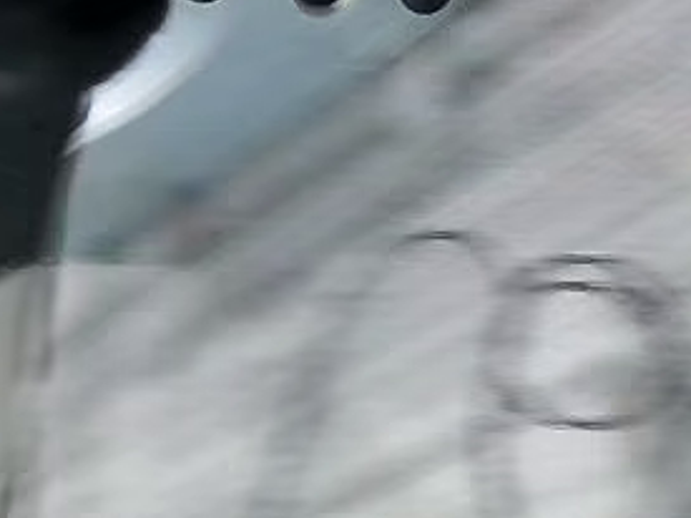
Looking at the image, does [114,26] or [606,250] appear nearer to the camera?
[114,26]

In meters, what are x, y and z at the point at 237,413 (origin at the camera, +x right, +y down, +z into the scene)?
(-0.107, 0.151, 0.802)

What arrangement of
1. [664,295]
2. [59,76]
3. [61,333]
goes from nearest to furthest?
[59,76], [664,295], [61,333]

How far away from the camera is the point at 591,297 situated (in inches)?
25.32

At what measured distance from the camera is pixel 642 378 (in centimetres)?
62.9

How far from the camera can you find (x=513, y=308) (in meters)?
0.67

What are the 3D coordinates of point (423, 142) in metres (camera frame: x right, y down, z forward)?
(0.070, -0.106, 0.705)

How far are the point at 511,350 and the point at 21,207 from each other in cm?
63.9

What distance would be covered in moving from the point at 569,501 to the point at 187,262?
430 mm

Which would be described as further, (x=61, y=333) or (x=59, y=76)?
(x=61, y=333)

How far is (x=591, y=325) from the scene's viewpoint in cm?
64.4

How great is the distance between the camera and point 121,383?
86.8cm

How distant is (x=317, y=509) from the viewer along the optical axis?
30.07 inches

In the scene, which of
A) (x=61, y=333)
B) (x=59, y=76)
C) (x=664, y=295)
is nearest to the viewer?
(x=59, y=76)

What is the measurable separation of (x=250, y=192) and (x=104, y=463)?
34.1 centimetres

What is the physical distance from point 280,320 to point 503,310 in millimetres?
223

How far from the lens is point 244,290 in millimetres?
795

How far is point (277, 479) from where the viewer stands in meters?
0.78

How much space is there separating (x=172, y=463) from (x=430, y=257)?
0.36 metres

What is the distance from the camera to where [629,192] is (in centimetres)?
62.8

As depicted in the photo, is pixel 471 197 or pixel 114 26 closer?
pixel 114 26

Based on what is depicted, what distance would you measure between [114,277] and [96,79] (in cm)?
84.3

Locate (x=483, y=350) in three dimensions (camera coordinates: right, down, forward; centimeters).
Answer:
(11.8, 7.7, 68.5)
